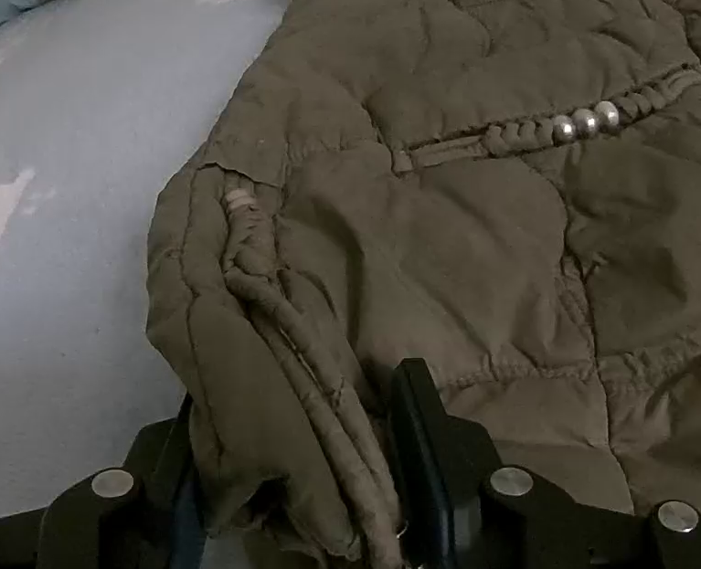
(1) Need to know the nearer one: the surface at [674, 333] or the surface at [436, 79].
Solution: The surface at [674, 333]
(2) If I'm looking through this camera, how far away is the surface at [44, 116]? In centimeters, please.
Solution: Approx. 38.7 centimeters
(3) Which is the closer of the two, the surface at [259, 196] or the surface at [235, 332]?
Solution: The surface at [235, 332]
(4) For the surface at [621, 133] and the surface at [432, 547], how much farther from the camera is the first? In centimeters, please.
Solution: Approx. 10.2 centimeters
